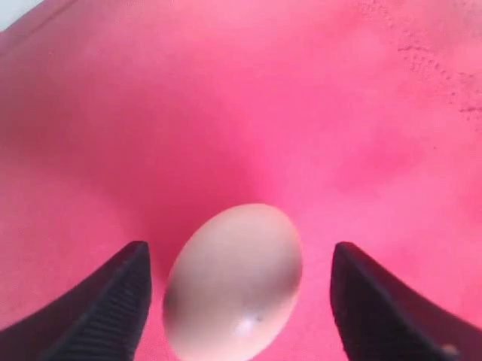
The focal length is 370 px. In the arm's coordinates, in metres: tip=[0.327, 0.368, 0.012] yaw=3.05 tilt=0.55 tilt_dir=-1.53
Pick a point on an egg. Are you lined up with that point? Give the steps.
Egg: at (233, 283)
Going straight down, the gripper lands at: (244, 269)
Offset right in the picture ≈ -0.003 m
Offset up in the picture ≈ -0.003 m
Picture right, in the arm's axes = (cos(yaw), sin(yaw)) = (cos(3.05), sin(3.05)) = (-0.996, 0.091)
Picture up, in the arm's axes = (-sin(yaw), cos(yaw)) = (-0.091, -0.996)
Move = offset right × picture right + offset up × picture up = -0.003 × (-0.996, 0.091) + (-0.003) × (-0.091, -0.996) = (0.003, 0.003) m
Target = tip + move = (0.327, 0.368) + (0.003, 0.003) = (0.330, 0.371) m
Distance to move = √(0.003² + 0.003²) = 0.004 m
Lined up (within 0.02 m)? 0.004 < 0.02, so yes
